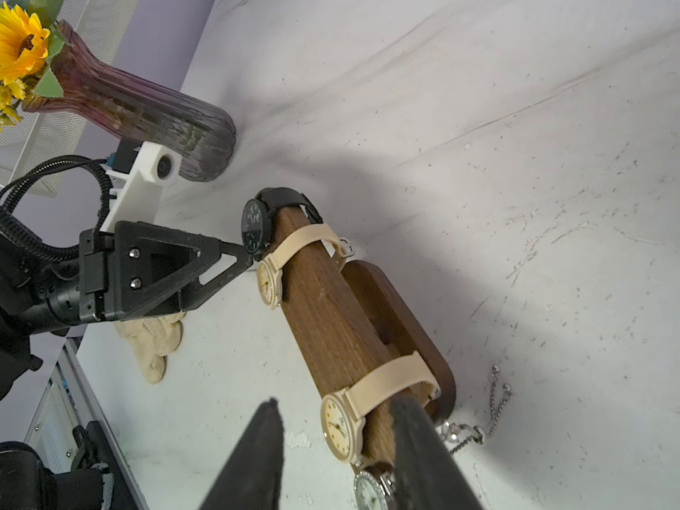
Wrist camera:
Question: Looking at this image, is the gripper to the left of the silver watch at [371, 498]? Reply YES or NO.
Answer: YES.

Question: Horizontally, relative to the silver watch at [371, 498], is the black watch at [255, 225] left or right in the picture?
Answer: Left.

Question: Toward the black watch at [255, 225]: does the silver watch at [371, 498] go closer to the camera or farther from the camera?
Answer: Farther.

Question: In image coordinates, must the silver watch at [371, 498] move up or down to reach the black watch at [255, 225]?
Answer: Up.

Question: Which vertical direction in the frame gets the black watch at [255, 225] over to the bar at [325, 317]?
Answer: Down.

